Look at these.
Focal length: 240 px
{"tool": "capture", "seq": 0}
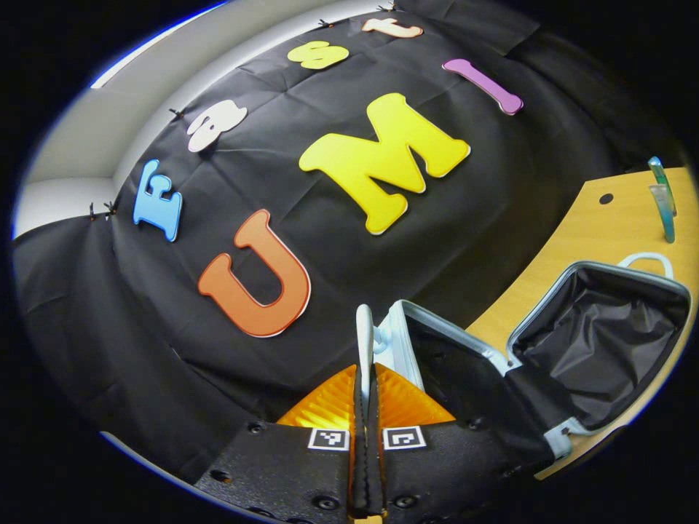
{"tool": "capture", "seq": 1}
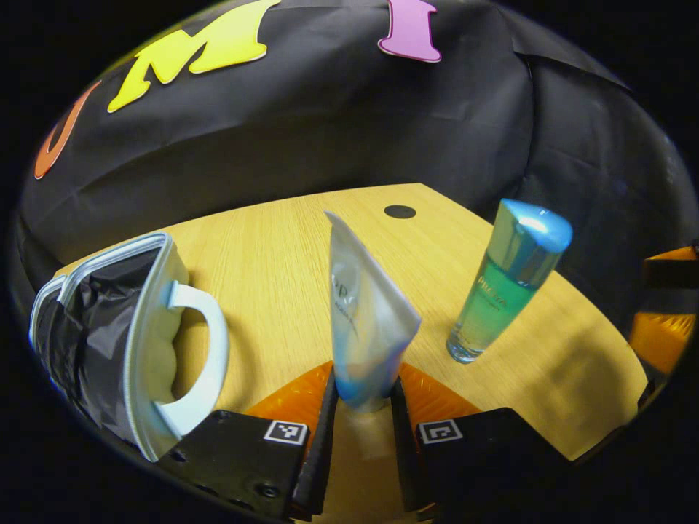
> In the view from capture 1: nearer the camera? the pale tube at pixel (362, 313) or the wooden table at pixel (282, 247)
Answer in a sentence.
Of the pale tube at pixel (362, 313) and the wooden table at pixel (282, 247), the lower depth value goes to the pale tube.
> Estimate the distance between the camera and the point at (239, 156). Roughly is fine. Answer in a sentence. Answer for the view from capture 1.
The point at (239, 156) sits 35 centimetres from the camera.
